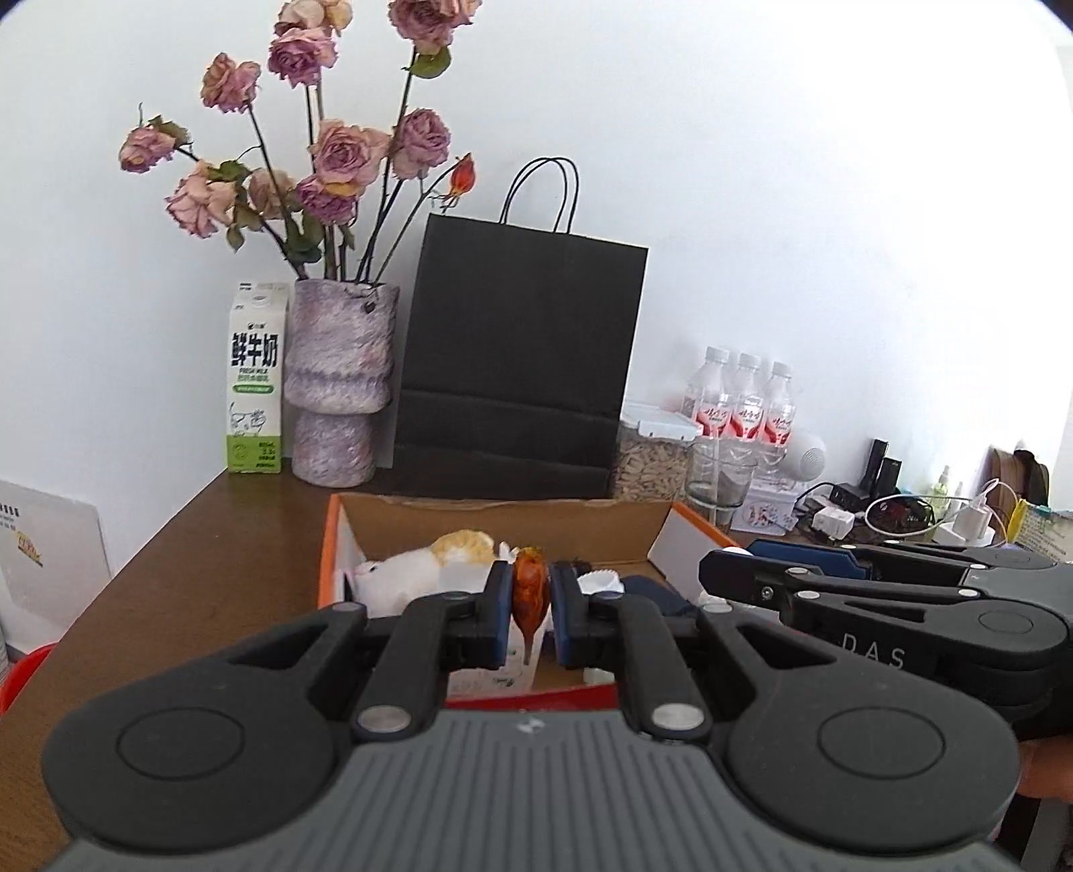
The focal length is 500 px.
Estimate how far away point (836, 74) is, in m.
0.570
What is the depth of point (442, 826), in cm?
4.0
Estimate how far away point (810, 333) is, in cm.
70.9
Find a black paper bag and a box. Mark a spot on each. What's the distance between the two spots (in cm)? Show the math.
Black paper bag: at (520, 340), depth ≈ 55.1 cm
Box: at (657, 540), depth ≈ 50.5 cm
Gap in the image plane ≈ 26.0 cm
Depth gap = 55.1 − 50.5 = 4.6 cm
Distance = √(gap in the image plane² + depth gap²) = √(26.0² + 4.6²) = 26.4 cm
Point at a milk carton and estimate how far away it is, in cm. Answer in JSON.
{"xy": [259, 313], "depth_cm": 51.0}
